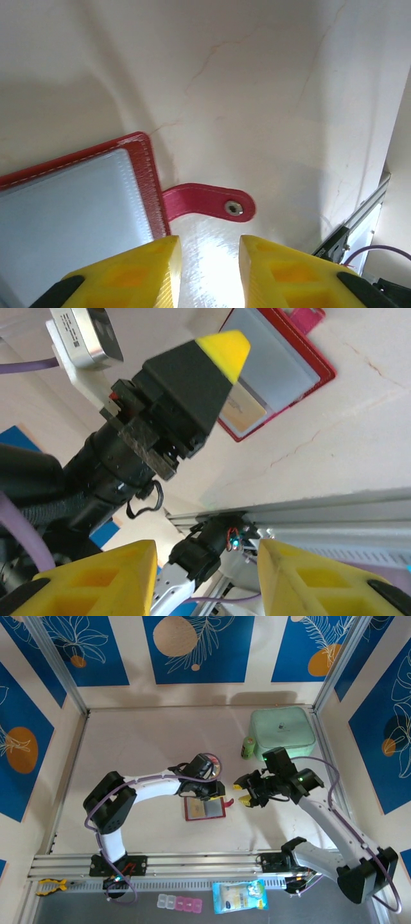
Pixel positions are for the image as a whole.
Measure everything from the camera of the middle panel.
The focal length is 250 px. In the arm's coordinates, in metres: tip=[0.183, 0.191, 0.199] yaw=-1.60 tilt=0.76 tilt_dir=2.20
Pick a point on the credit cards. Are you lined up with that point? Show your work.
Credit cards: at (245, 411)
Spot straight below the gripper: (360, 349)
Error right in the picture ~ -0.082 m
Error up in the picture ~ -0.095 m
Picture right, in the arm's axes = (cos(yaw), sin(yaw)) = (cos(-1.60), sin(-1.60)) = (-0.029, -1.000)
Picture up, in the arm's axes = (-sin(yaw), cos(yaw)) = (1.000, -0.029)
Move = error right * picture right + error up * picture up = -0.082 * (-0.029, -1.000) + (-0.095) * (1.000, -0.029) = (-0.093, 0.085) m
Target = tip + move = (0.183, 0.191) + (-0.093, 0.085) = (0.090, 0.276) m
Distance to move = sqrt((-0.093)**2 + 0.085**2) = 0.126 m
Lined up (within 0.02 m)? 0.126 >= 0.02, so no
